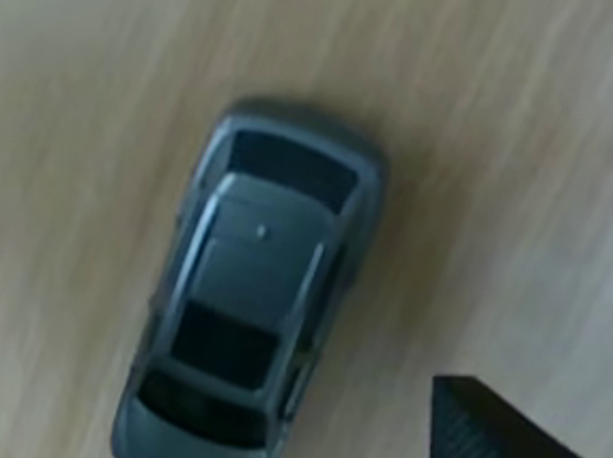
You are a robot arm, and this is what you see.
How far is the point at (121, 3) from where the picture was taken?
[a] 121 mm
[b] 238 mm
a
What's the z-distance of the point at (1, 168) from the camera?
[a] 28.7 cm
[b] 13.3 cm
b
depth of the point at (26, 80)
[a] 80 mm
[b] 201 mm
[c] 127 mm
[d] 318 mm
c
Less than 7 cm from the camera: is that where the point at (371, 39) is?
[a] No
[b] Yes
a
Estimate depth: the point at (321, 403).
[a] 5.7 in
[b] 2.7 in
a
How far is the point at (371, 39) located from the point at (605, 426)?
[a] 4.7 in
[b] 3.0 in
b
